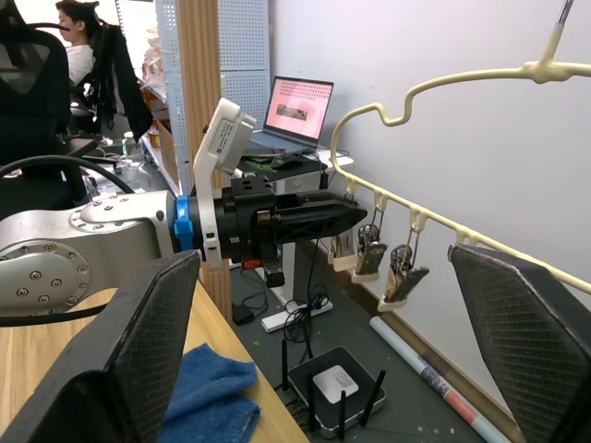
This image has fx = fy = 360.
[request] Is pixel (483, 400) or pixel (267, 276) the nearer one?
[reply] Pixel (267, 276)
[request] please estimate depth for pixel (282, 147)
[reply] 129.3 cm
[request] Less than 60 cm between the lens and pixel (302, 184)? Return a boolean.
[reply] False
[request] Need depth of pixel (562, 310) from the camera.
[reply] 6.7 cm
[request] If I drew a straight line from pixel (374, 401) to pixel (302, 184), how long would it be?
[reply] 67.1 cm
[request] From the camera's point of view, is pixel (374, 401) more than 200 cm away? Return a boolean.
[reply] False
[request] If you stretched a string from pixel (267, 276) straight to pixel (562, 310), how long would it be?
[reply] 20.4 cm
